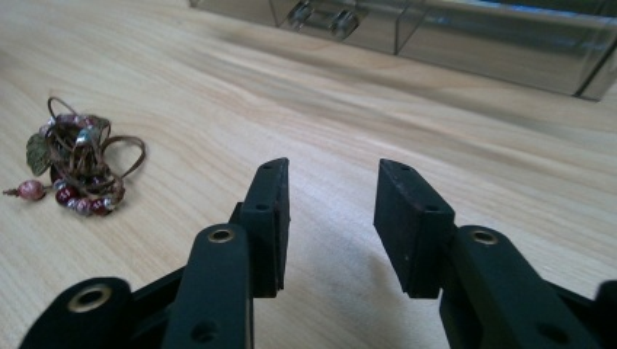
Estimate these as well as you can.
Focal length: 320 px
**Question:** What is the Euclidean distance between the bronze butterfly charm located at (79, 170) and point (143, 54) (cm)?
**Answer:** 12.5 cm.

**Question:** Depth reading at the bronze butterfly charm located at (79, 170) (cm)?
**Answer:** 14.8 cm.

**Question:** Looking at this photo, would you say point (109, 247) is nearer to the camera than point (243, 208)? (yes/no)
**Answer:** No.

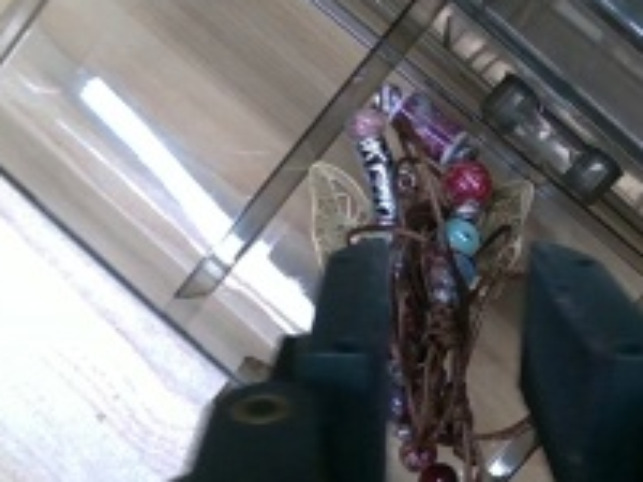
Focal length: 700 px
**Question:** What is the Euclidean distance between point (43, 265) and point (30, 319) (cm)?
**Answer:** 1.5 cm.

**Question:** Depth reading at point (101, 123) (cm)?
**Answer:** 19.5 cm.

**Question:** Looking at this photo, would you say point (599, 142) is nearer to the camera than point (1, 27)? (yes/no)
**Answer:** Yes.

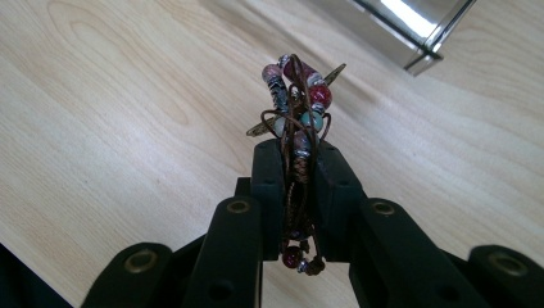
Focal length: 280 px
**Question:** What is the Euclidean distance between point (212, 57) and point (243, 155) (cm)?
**Answer:** 6.7 cm.

**Question:** Depth reading at point (50, 72) (cm)?
**Answer:** 18.2 cm.

